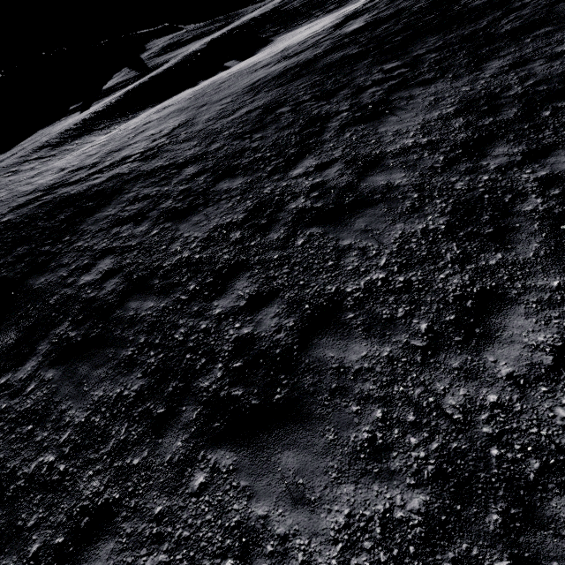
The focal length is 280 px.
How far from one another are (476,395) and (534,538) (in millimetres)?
1208

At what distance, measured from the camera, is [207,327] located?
4898mm

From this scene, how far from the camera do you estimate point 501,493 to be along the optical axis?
8.80 ft

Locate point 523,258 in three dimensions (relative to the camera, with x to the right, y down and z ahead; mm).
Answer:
(3469, -350, 4074)

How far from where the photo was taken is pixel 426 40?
10.1m

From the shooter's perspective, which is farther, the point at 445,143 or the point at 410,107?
the point at 410,107

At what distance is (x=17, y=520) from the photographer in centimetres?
392

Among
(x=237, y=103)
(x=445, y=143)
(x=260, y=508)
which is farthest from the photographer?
(x=237, y=103)

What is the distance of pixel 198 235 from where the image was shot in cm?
673

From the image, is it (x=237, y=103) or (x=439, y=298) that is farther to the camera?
(x=237, y=103)

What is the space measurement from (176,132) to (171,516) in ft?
43.7

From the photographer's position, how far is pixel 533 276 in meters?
3.87

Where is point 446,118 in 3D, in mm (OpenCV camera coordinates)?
(3951, -3951, 6816)

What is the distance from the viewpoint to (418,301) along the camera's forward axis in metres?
4.11

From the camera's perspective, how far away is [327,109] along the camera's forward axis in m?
9.10

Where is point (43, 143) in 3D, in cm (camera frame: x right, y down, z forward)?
(-1745, -1016, 2064)

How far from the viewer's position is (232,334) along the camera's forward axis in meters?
4.67

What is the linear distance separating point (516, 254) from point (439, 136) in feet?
12.3

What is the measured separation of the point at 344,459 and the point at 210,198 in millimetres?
6771

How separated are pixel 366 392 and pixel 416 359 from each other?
2.51 ft

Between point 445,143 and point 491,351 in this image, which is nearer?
point 491,351

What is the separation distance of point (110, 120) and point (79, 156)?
331 inches

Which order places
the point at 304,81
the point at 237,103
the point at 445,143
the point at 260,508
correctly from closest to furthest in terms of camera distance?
the point at 260,508
the point at 445,143
the point at 304,81
the point at 237,103
